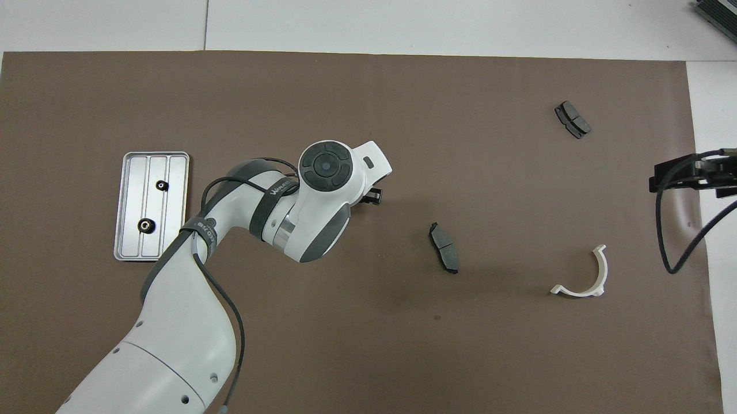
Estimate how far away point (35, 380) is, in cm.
81.6
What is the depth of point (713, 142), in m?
0.901
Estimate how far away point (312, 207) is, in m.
0.527
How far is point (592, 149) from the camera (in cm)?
89.7
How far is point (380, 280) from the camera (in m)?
0.856
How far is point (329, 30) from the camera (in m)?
0.937
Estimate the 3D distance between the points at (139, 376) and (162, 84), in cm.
77.0
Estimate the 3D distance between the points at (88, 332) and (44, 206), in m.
0.301
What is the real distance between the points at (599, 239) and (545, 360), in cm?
29.2
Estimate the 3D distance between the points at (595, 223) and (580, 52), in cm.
40.8
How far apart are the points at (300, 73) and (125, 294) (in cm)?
62.0
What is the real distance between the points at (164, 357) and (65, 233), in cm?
68.4
